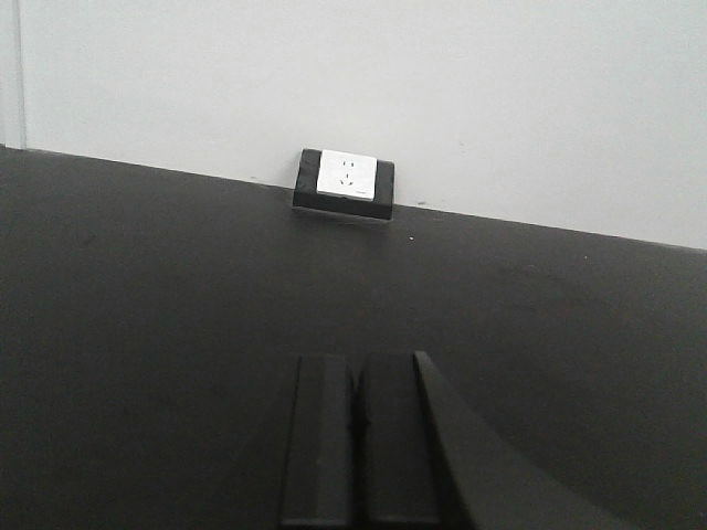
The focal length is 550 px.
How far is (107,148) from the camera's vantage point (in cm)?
85.9

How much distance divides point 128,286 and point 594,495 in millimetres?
421

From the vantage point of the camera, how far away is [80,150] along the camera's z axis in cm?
86.0

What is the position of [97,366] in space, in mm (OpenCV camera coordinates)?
(-188, 86, 402)

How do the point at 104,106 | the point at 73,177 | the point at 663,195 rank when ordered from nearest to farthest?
the point at 73,177
the point at 104,106
the point at 663,195

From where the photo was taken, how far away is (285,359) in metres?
0.45

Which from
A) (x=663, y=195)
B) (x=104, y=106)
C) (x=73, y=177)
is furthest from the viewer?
(x=663, y=195)

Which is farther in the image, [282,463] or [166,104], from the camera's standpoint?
[166,104]

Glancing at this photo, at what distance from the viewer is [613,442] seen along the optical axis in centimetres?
41.3

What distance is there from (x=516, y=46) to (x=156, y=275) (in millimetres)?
607

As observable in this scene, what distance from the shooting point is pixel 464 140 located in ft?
2.83

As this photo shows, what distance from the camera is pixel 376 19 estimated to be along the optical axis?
0.79 m

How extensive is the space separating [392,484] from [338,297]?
19.03 inches

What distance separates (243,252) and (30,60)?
18.98 inches

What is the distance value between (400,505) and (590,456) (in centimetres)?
37.5

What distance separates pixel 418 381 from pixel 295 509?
0.127 feet

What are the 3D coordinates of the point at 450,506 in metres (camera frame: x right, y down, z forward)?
(0.013, 0.034, 0.073)

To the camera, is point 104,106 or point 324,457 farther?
point 104,106

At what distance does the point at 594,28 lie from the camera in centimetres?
80.2

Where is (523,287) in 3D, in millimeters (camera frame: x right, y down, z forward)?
(204, 46, 660)

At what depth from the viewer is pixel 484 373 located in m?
0.47

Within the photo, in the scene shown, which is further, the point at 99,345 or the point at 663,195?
the point at 663,195

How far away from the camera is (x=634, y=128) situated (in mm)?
858
